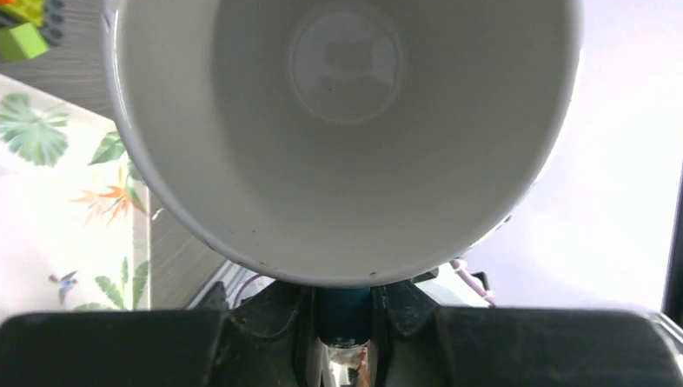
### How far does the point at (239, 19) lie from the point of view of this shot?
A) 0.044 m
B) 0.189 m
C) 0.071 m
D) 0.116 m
D)

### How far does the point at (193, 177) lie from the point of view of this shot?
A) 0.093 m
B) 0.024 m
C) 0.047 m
A)

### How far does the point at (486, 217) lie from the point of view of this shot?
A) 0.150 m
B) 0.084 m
B)

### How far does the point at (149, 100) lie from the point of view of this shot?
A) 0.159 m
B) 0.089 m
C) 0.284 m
B)

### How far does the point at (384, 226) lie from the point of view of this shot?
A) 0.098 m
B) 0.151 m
A)

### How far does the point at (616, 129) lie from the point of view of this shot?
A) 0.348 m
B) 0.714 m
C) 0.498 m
B)

